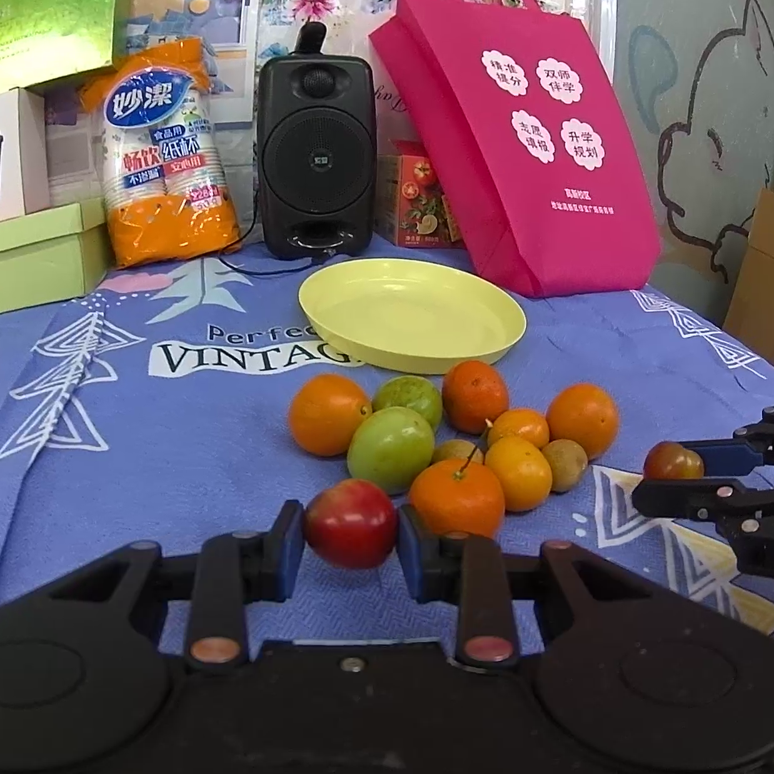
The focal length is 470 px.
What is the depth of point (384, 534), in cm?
13.5
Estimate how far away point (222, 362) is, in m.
0.30
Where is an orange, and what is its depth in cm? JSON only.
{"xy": [584, 412], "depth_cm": 22.1}
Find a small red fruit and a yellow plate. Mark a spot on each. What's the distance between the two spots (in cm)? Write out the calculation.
Small red fruit: pixel (351, 519), depth ~ 13.3 cm
Yellow plate: pixel (393, 314), depth ~ 38.3 cm
Difference in the image plane ~ 11.4 cm
Depth difference = 38.3 - 13.3 = 25.0 cm
Distance = sqrt(difference in the image plane**2 + depth difference**2) = sqrt(11.4**2 + 25.0**2) = 27.5 cm
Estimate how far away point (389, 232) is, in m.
0.54
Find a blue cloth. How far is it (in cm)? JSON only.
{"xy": [0, 452], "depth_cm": 21.2}
